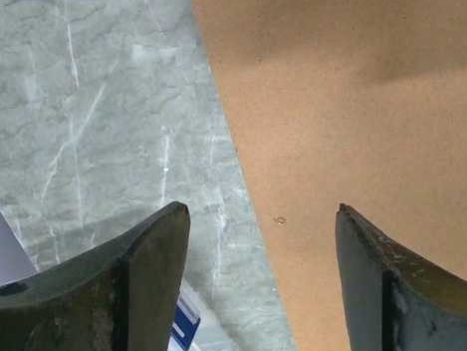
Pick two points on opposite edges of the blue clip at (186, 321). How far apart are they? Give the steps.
Actual size ≈ 2.4 cm
Edge pixels: (182, 347), (190, 304)
Apparent size = √((190 - 182)² + (347 - 304)²) = 44 px
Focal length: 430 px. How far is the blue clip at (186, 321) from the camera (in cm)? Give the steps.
Depth = focal length · actual size / apparent size = 430 · 2.4 / 44 = 23.5 cm
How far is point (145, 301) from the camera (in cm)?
10.1
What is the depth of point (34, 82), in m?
0.219
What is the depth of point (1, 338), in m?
0.049
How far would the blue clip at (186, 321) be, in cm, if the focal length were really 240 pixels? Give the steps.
Depth = focal length · actual size / apparent size = 240 · 2.4 / 44 = 13.1 cm
